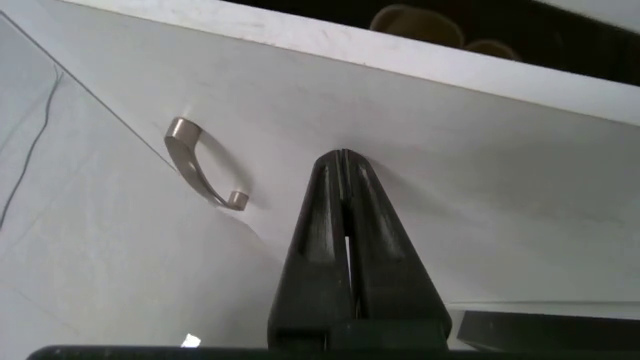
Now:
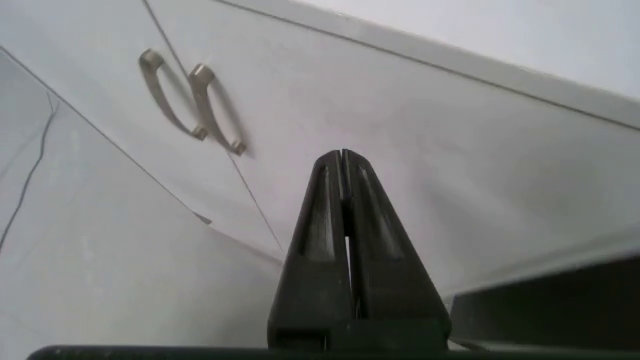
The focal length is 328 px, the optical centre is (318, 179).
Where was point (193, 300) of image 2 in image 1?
[198, 286]
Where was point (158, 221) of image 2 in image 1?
[164, 201]
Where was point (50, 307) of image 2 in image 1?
[52, 282]
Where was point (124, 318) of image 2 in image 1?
[126, 299]
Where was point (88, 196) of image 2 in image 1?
[92, 170]
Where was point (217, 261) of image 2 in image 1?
[224, 247]
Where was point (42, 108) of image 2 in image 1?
[47, 73]
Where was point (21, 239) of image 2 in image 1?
[24, 210]
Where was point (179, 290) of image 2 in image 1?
[184, 274]
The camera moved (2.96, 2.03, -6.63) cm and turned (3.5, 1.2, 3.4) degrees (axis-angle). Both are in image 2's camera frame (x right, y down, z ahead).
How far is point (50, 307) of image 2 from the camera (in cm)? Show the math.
In image 1: (52, 282)
Lens distortion: small
With the camera's turn undone = (52, 282) rotated by (-3.5, -1.2, -3.4) degrees = (42, 323)
Parallax in y = 323 - 307 = 16 px
Pixels from centre = 323 - 179 = 144 px
Depth = (focal length * move down - pixels from centre * move ahead) / parallax = (328 * 2.03 - 144 * (-6.63)) / 16 = (665.84 - (-954.72)) / 16 = 1620.56 / 16 = 101.3 cm
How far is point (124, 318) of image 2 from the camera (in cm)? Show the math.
In image 1: (126, 299)
Lens distortion: small
With the camera's turn undone = (126, 299) rotated by (-3.5, -1.2, -3.4) degrees = (120, 336)
Parallax in y = 336 - 318 = 18 px
Pixels from centre = 336 - 179 = 157 px
Depth = (focal length * move down - pixels from centre * move ahead) / parallax = (328 * 2.03 - 157 * (-6.63)) / 18 = (665.84 - (-1040.91)) / 18 = 1706.75 / 18 = 94.8 cm
